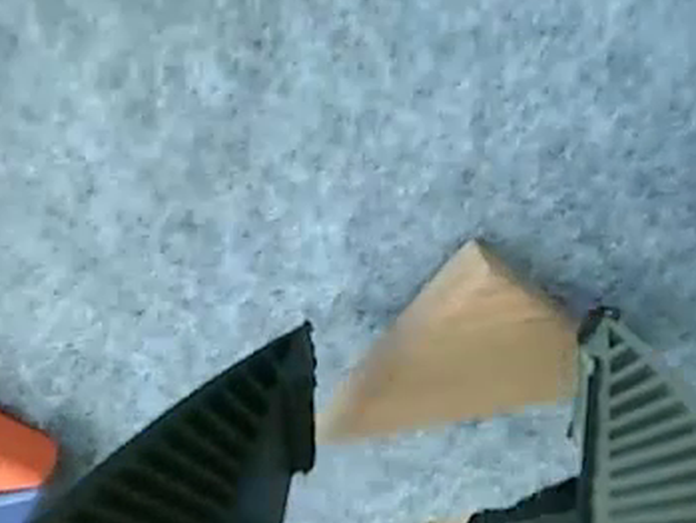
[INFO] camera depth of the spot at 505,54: 4.1 in
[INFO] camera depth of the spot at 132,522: 3.6 in
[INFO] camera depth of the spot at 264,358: 4.6 in
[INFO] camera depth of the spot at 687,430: 3.9 in
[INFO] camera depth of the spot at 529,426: 5.4 in
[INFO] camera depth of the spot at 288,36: 4.1 in
